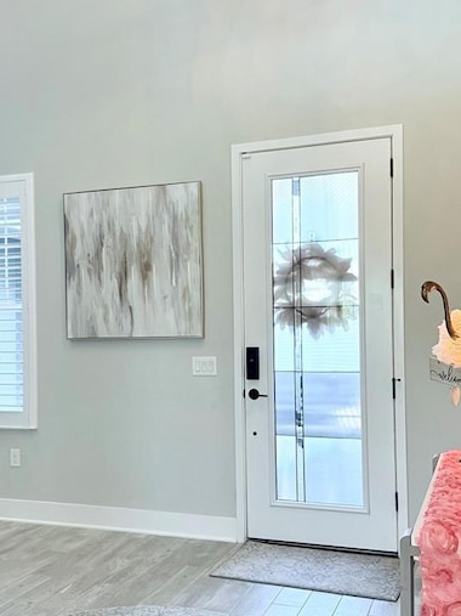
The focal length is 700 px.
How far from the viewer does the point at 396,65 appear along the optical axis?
4092mm

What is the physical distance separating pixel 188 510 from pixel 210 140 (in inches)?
94.0

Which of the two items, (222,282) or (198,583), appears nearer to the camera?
(198,583)

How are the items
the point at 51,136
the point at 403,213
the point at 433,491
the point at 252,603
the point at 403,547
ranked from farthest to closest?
the point at 51,136
the point at 403,213
the point at 252,603
the point at 433,491
the point at 403,547

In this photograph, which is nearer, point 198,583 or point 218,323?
point 198,583

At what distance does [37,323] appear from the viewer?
487 cm

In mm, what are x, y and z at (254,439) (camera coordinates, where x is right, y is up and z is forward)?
(146, -819, 4340)

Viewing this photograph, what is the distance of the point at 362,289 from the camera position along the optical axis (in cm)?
413

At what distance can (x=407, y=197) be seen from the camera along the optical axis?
4.04 metres

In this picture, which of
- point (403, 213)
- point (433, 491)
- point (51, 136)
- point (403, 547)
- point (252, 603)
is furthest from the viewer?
point (51, 136)

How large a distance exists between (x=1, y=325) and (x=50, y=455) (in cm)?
100

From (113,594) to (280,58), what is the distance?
3.23 m

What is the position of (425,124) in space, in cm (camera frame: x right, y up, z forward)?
(110, 103, 402)

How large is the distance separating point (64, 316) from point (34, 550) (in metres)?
1.55

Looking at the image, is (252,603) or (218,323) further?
(218,323)

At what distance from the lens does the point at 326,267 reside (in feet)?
13.8

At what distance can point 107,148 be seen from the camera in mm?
4728

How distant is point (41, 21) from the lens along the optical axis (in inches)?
193

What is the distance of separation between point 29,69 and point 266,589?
3.78m

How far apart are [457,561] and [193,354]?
2.88 meters

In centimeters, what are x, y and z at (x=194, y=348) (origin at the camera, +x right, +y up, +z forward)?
(-23, -26, 450)

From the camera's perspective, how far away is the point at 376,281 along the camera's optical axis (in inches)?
161
